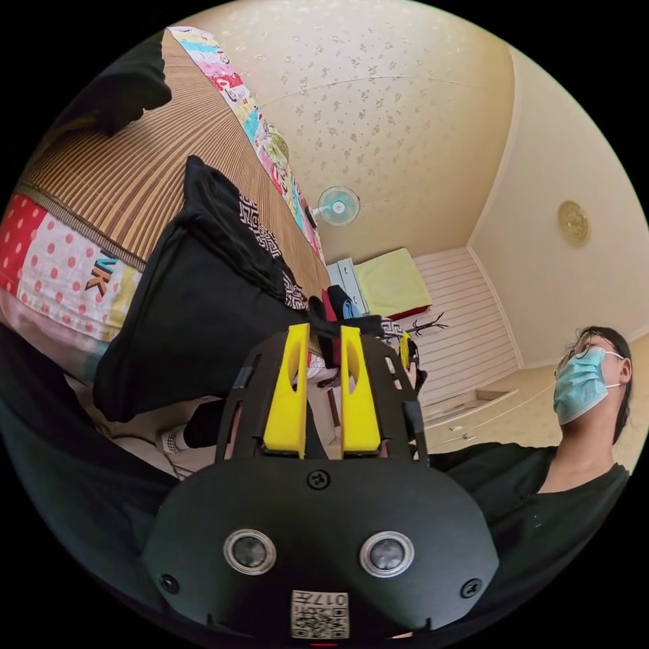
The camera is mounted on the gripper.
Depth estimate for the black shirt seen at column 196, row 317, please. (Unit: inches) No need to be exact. About 10 in.
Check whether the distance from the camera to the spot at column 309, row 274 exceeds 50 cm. Yes.
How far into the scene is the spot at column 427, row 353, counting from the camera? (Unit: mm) About 2950 mm.
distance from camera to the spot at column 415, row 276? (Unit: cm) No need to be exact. About 290 cm.
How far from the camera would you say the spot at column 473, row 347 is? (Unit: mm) About 2802 mm.
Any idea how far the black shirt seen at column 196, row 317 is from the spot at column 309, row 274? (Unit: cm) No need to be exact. About 93 cm.
